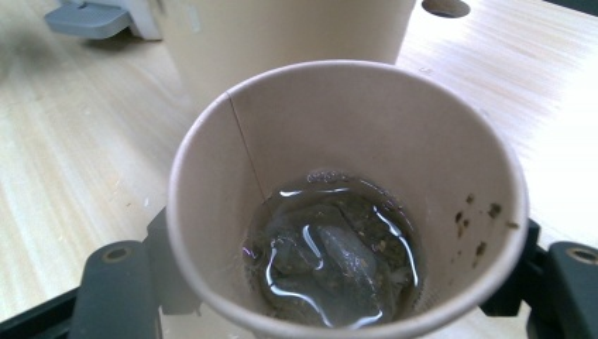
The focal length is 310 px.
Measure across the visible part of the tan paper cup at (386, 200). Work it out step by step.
Physical span ≈ 7.6 cm
Edge pixels: (170, 197), (526, 202)
Span in the image = √((526 - 170)² + (202 - 197)²) = 356 px
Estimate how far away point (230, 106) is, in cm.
8.9
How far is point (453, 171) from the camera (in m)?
0.09
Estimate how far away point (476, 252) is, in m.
0.07
